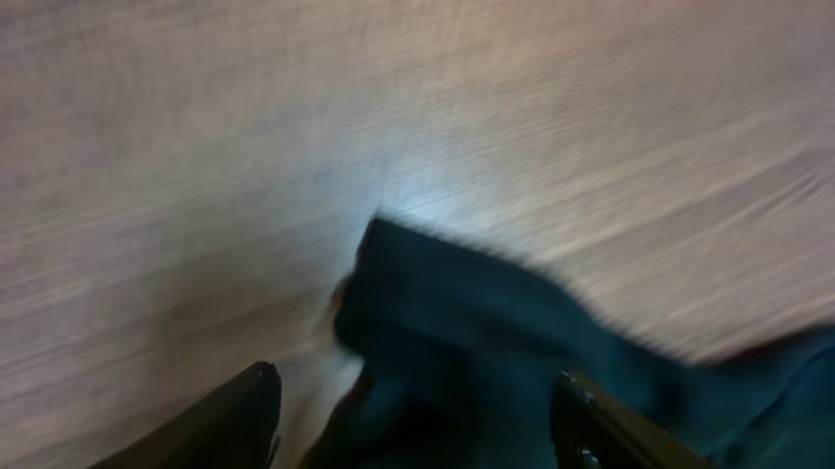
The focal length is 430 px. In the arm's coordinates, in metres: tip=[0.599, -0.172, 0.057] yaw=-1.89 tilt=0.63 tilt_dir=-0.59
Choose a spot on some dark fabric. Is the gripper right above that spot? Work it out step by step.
Dark fabric: at (465, 330)
Going straight down, the gripper lands at: (386, 354)
Error right in the picture ≈ 0.028 m
Error up in the picture ≈ 0.008 m
Picture right, in the arm's axes = (cos(yaw), sin(yaw)) = (cos(-1.89), sin(-1.89)) = (-0.314, -0.949)
Picture up, in the arm's axes = (-sin(yaw), cos(yaw)) = (0.949, -0.314)
Move = error right · picture right + error up · picture up = 0.028 · (-0.314, -0.949) + 0.008 · (0.949, -0.314) = (-0.001, -0.029) m
Target = tip + move = (0.599, -0.172) + (-0.001, -0.029) = (0.598, -0.201) m
Distance to move = √((-0.001)² + (-0.029)²) = 0.029 m
Lined up (within 0.02 m)? 0.029 ≥ 0.02, so no
